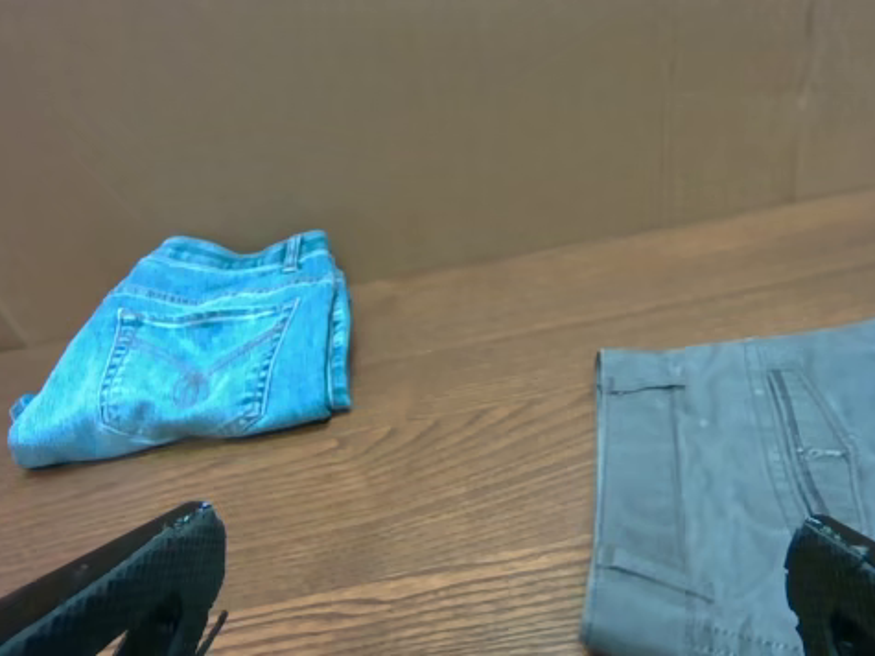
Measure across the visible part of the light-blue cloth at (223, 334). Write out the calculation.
True size ~ 21.8 cm
Edges: (59, 361), (348, 314)
Size in pixels = sqrt((348 - 59)**2 + (361 - 314)**2) = 293 px
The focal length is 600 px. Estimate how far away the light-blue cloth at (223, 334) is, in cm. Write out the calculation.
Depth = focal length * true size / size in pixels = 600 * 21.8 / 293 = 44.6 cm
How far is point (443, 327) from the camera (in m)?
0.515
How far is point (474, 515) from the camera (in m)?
0.326
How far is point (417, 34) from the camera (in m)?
0.505
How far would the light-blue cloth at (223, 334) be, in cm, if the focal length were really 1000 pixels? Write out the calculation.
Depth = focal length * true size / size in pixels = 1000 * 21.8 / 293 = 74.4 cm
